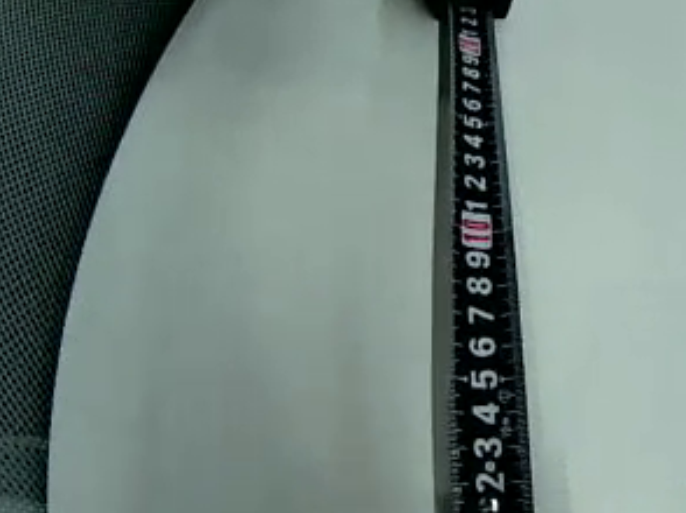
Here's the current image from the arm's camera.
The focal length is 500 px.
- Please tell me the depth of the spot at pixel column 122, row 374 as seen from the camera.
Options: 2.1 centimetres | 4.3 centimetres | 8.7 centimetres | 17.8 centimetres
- 17.8 centimetres
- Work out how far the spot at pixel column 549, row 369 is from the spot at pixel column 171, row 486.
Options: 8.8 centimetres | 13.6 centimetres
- 13.6 centimetres
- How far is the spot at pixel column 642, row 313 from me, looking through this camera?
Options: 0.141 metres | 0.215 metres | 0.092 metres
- 0.141 metres
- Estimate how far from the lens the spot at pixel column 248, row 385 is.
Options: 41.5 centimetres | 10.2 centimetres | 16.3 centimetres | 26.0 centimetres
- 16.3 centimetres
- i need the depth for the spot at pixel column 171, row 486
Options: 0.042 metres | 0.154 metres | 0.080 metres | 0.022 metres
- 0.154 metres
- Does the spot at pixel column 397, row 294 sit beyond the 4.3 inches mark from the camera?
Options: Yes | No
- Yes
